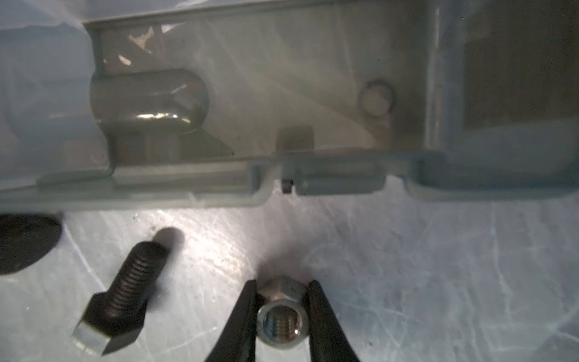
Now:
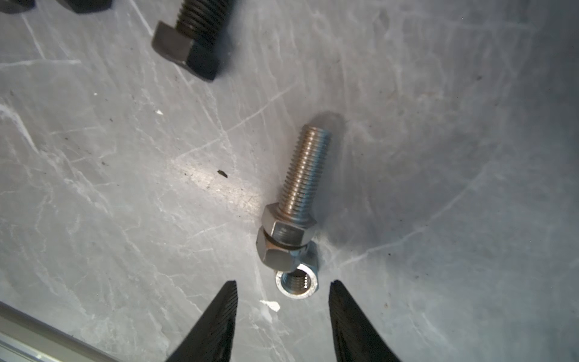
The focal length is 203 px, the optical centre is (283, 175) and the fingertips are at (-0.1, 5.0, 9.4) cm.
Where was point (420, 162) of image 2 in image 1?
out of view
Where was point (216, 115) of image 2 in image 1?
[144, 341]
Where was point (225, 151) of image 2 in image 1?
out of view
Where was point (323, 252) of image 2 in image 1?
out of view
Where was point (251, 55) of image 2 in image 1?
[178, 301]
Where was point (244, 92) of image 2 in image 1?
[171, 327]
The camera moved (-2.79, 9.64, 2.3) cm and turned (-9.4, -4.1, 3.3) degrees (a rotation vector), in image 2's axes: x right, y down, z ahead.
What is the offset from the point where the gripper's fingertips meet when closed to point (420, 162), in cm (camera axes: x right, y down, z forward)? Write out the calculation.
Match in image 1: out of view, so can't triangulate
Depth ≈ 9.8 cm
Right of the camera = (x - centre x) × depth / focal length = (420 - 283) × 9.8 / 203 = 6.6 cm
Down from the camera = (y - centre y) × depth / focal length = (162 - 175) × 9.8 / 203 = -0.6 cm
From the fingertips = (right, down, depth) - fingertips = (6.6, -0.6, 9.8) - (-0.1, 5.0, 9.4) = (6.7, -5.6, 0.4) cm
If I closed now, would that point be between the fingertips? no
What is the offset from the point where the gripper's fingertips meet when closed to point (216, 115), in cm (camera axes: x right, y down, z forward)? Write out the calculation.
Match in image 1: (144, 341)
Lens distortion: small
Corrected for the turn = (144, 341) rotated by (9.4, 4.1, -3.3) degrees = (185, 292)
Parallax in y = 292 - 115 = 177 px
Pixels from centre = 292 - 175 = 117 px
Depth = (focal length × move down - pixels from centre × move ahead) / parallax = (203 × 9.64 - 117 × 2.3) / 177 = (1956.92 - 269.1) / 177 = 1687.82 / 177 = 9.5 cm
Right of the camera = (x - centre x) × depth / focal length = (216 - 283) × 9.5 / 203 = -3.1 cm
Down from the camera = (y - centre y) × depth / focal length = (115 - 175) × 9.5 / 203 = -2.8 cm
From the fingertips = (right, down, depth) - fingertips = (-3.1, -2.8, 9.5) - (-0.1, 5.0, 9.4) = (-3.0, -7.8, 0.1) cm
If I closed now, would that point be between the fingertips? no
